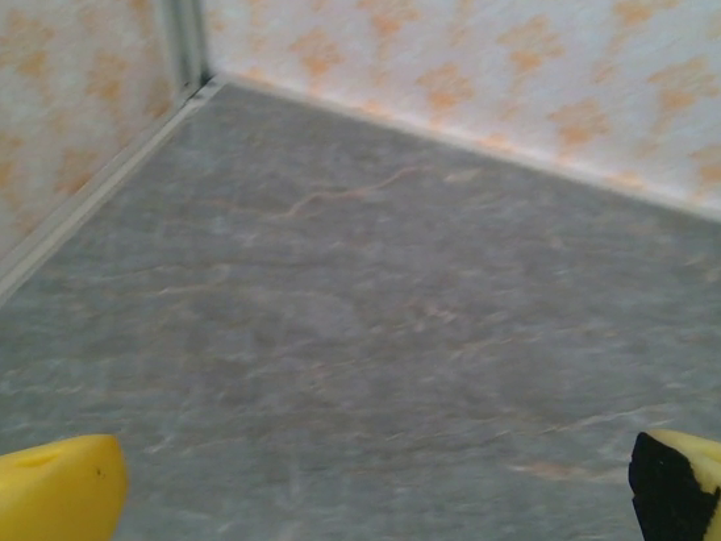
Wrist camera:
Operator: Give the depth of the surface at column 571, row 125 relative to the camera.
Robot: 52.2cm
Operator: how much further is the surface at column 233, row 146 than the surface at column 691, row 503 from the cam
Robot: 42.1cm
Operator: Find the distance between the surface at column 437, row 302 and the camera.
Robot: 39.8cm
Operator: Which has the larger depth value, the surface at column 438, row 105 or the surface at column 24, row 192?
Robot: the surface at column 438, row 105
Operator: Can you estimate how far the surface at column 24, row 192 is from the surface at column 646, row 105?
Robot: 56.9cm
